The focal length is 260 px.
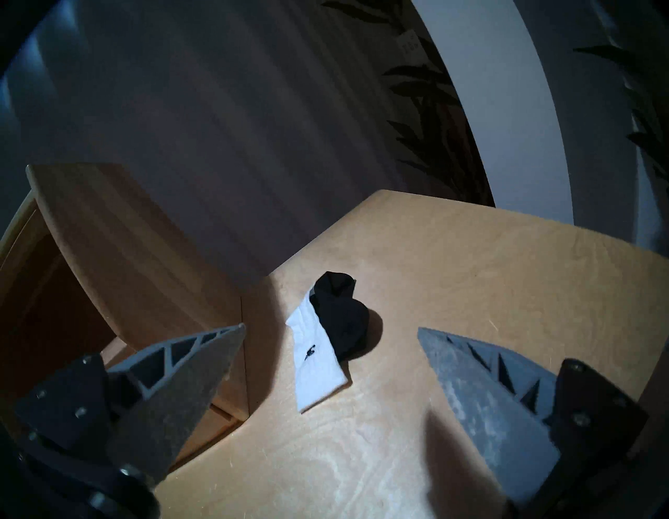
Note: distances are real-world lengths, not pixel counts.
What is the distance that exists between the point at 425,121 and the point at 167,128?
1.00 metres

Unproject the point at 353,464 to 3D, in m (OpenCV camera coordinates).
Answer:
(0.019, 0.176, 0.195)

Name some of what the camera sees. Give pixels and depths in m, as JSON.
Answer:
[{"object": "black sock", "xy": [340, 319], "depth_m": 0.305}, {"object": "white sock", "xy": [318, 365], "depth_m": 0.287}]

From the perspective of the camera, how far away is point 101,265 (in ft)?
0.79

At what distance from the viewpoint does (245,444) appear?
0.27 meters

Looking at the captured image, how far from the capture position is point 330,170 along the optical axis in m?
1.10

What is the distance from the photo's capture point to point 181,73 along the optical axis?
0.83 meters

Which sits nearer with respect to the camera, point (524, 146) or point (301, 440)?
point (301, 440)

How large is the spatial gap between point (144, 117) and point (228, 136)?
1.098ft

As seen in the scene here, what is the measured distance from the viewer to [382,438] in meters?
0.20

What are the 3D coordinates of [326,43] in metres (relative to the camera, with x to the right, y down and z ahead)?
(-0.018, -0.874, 0.935)

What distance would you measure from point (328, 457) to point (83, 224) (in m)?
0.36

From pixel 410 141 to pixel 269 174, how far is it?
61.0cm

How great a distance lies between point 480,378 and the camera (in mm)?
67

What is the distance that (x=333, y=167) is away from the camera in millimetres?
1099

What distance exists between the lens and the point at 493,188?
60.0cm

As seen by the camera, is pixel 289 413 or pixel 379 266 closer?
pixel 289 413

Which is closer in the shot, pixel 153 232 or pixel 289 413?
pixel 289 413
